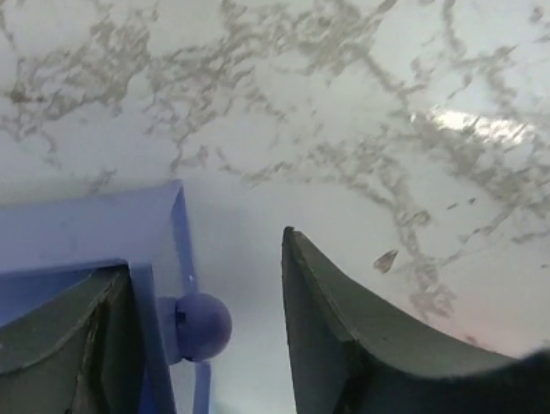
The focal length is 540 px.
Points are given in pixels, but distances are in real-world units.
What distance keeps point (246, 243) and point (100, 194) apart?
0.177 feet

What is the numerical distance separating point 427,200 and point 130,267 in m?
0.100

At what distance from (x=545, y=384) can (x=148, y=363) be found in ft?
0.352

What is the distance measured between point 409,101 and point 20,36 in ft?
0.410

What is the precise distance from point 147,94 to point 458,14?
0.312 ft

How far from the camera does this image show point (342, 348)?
7.7 centimetres

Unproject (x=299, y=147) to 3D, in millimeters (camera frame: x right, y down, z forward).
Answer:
(7, -19, 172)

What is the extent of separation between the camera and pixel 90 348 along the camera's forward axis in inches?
2.99

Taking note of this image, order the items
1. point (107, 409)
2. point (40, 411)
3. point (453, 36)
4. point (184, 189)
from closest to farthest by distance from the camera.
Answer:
point (40, 411) < point (107, 409) < point (453, 36) < point (184, 189)

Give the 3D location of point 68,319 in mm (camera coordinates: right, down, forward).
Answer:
(-33, 18, 85)

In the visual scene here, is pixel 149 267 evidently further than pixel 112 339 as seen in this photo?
Yes

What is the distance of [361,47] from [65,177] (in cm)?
10.8

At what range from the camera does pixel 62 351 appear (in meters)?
0.073

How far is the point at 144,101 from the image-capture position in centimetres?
17.1

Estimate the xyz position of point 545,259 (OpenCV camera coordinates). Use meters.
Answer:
(0.084, 0.016, 0.177)

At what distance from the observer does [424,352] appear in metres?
0.073

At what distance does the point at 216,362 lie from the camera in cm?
20.7

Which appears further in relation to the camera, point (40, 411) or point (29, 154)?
point (29, 154)

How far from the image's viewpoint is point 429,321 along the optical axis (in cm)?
19.0

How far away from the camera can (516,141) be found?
0.164 meters

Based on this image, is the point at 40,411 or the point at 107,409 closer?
the point at 40,411

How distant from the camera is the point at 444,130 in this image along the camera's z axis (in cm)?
16.5

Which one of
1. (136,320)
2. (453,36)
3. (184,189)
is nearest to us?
(136,320)
